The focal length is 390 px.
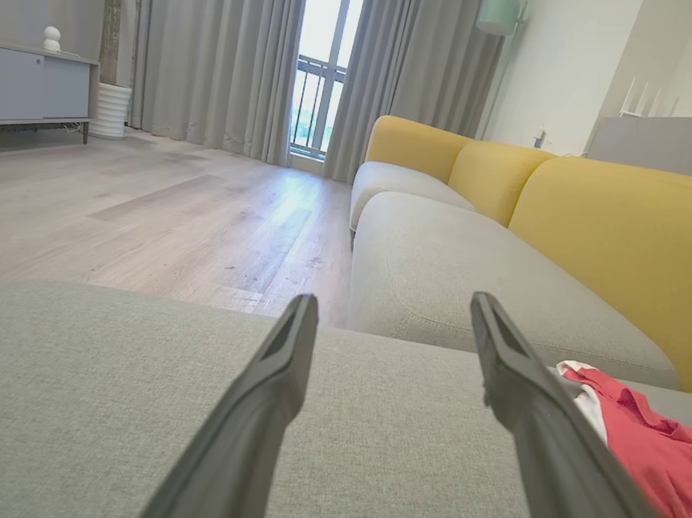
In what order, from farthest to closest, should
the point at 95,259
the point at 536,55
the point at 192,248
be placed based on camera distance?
the point at 536,55, the point at 192,248, the point at 95,259

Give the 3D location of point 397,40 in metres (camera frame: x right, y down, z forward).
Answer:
(0.433, -1.840, 3.315)

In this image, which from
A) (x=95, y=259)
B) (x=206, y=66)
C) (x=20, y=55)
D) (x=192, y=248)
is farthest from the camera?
(x=206, y=66)

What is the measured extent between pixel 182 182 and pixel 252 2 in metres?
1.923

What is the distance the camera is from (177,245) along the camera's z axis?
1467 millimetres

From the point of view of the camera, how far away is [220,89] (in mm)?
3481

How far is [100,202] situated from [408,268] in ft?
4.863

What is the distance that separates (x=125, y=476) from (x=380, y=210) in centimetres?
111.8

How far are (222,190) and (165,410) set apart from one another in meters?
2.222

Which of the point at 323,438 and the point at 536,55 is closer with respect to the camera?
the point at 323,438

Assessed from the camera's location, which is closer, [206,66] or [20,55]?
[20,55]

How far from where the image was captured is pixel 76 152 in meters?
2.346

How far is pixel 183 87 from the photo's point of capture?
347.7 centimetres

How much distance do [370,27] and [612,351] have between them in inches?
134.97

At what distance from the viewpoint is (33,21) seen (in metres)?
2.398

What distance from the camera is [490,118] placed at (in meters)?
3.197

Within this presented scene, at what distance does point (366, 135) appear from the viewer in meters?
3.549

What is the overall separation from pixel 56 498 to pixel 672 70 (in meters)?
2.306

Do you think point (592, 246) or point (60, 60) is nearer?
point (592, 246)

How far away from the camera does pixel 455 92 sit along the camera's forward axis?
3417 mm

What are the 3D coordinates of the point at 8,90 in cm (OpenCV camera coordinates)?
(-153.9, -77.4, 192.5)

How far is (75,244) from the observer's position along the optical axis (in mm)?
1296

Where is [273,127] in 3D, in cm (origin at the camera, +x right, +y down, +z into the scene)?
(-61.9, -114.5, 355.1)
